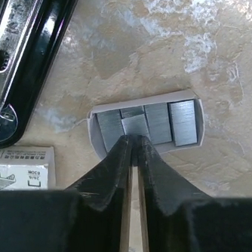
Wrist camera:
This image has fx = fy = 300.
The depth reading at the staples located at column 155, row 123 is 161 millimeters.
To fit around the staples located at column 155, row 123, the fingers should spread 11 millimeters.
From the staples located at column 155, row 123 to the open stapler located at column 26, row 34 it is 79 millimeters.
